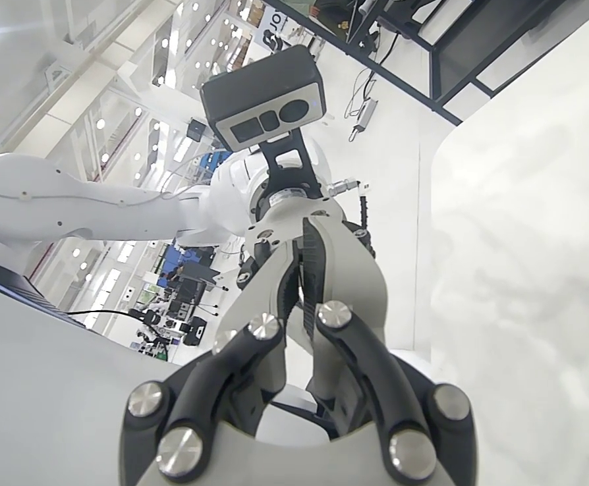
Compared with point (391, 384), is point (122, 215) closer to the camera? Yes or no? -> No.
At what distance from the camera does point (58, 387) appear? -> The z-distance from the camera to point (58, 387) is 31.0 cm.
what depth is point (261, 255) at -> Judging by eye, point (261, 255) is 19.9 cm from the camera.
